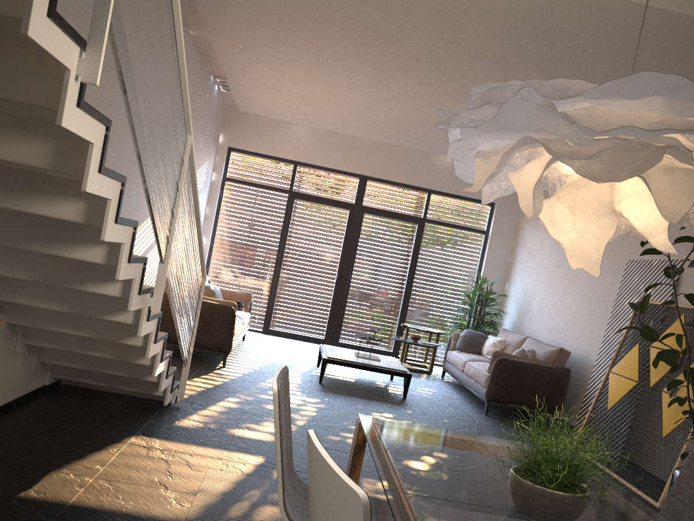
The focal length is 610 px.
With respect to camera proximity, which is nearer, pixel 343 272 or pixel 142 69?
pixel 142 69

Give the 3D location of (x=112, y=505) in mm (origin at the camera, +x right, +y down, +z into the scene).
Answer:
(-1127, 1174, 2856)

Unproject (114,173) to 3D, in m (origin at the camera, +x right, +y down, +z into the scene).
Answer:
(-0.91, -0.34, 2.41)

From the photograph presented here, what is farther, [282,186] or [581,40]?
[282,186]

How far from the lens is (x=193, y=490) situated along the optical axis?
321 centimetres

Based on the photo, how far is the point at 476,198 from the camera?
10.3 m

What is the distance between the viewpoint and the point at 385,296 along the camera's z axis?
10305mm

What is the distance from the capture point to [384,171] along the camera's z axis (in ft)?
33.2

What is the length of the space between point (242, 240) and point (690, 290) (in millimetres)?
6761

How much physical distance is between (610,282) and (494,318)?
11.6 feet

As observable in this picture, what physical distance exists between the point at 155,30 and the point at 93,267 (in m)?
1.25

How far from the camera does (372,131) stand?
9.22 meters

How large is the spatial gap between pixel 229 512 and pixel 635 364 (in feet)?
13.9

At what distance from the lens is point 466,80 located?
6222mm

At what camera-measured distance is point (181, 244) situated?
372 cm

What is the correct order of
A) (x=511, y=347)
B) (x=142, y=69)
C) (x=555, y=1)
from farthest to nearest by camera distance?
(x=511, y=347) → (x=555, y=1) → (x=142, y=69)

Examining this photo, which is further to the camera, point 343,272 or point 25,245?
point 343,272

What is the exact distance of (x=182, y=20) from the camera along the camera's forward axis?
21.2 feet

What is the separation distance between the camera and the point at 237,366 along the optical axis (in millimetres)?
6878

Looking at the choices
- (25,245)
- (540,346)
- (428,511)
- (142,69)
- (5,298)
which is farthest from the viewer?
(540,346)

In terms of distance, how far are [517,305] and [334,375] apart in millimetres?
3604

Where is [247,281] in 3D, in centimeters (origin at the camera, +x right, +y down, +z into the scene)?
(-167, 35, 1014)

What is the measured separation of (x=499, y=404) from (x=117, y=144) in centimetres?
482
